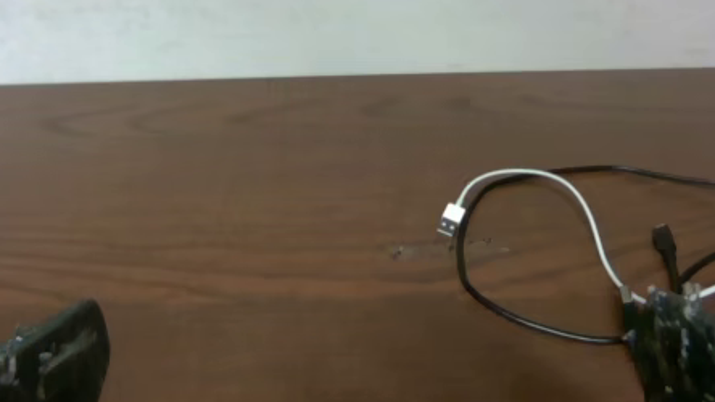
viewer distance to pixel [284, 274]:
348 millimetres
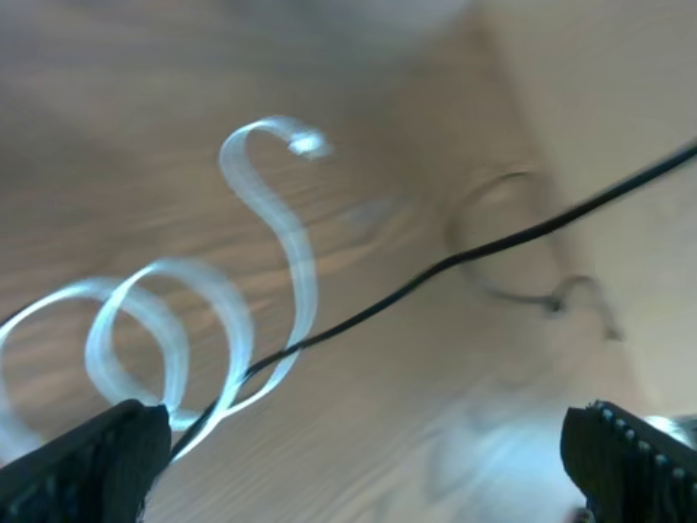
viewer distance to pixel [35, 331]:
259 millimetres
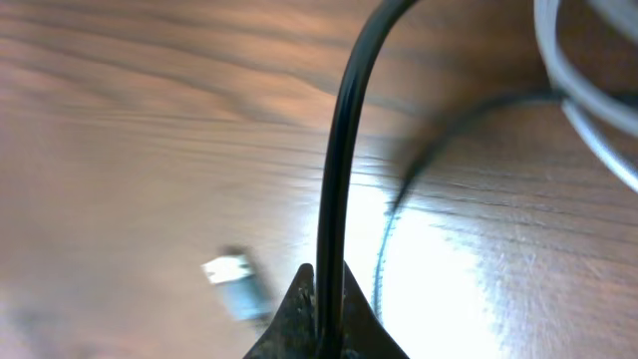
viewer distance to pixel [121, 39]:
162 millimetres
